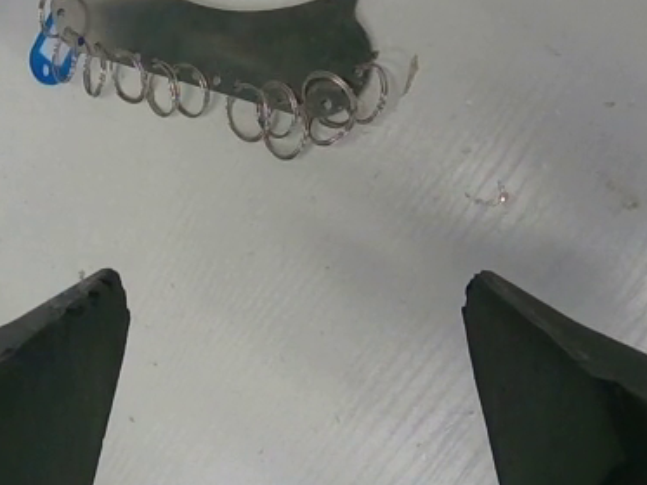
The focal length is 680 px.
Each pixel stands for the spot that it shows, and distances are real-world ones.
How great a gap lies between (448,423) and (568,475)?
0.537 feet

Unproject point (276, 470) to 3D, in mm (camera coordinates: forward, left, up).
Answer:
(282, 19, -93)

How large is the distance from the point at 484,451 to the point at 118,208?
0.600ft

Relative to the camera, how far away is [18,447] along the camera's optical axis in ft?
0.305

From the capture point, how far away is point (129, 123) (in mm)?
296

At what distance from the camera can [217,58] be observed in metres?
0.277

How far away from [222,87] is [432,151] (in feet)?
0.303

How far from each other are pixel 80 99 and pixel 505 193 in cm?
19.3

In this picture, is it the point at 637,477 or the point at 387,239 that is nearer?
the point at 637,477

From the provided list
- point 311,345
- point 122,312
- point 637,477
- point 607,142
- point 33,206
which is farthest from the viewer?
point 33,206

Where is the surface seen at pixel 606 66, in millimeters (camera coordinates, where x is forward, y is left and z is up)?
(230, -97, 60)

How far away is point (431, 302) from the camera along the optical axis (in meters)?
0.256

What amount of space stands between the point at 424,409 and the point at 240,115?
13.8 cm

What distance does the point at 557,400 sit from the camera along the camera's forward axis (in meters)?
0.100

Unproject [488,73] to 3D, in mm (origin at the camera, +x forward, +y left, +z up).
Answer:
(243, -60, 61)

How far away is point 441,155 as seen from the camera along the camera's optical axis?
25.1 cm

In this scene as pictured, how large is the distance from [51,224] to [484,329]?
9.42 inches

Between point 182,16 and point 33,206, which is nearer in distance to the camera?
point 182,16

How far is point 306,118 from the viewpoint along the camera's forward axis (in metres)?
0.268

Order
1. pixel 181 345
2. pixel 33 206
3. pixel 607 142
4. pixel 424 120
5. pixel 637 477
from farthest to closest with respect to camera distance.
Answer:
pixel 33 206
pixel 181 345
pixel 424 120
pixel 607 142
pixel 637 477

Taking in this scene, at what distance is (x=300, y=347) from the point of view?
0.902 feet

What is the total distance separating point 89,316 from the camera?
12.1 centimetres

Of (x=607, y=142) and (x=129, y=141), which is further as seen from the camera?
(x=129, y=141)
